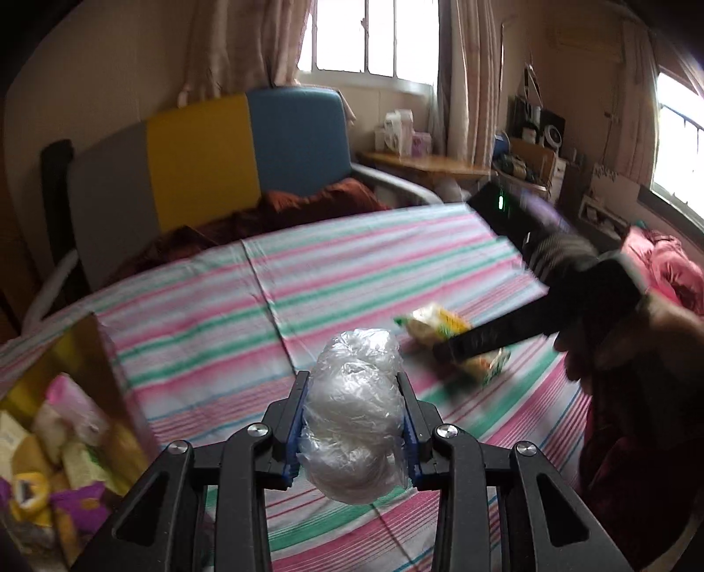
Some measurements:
What depth does the camera see the spot at (333,331) at?
279 millimeters
For the spot at (324,177) and the spot at (401,286), which is farther from the camera?
the spot at (324,177)
In terms of distance from the camera, does the spot at (443,462) exceed the spot at (126,242)?
no
